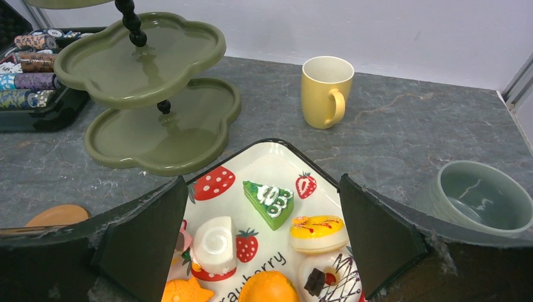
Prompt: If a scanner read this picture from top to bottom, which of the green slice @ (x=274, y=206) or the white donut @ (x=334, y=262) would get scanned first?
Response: the green slice

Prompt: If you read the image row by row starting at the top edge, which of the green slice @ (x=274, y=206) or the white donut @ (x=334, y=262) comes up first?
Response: the green slice

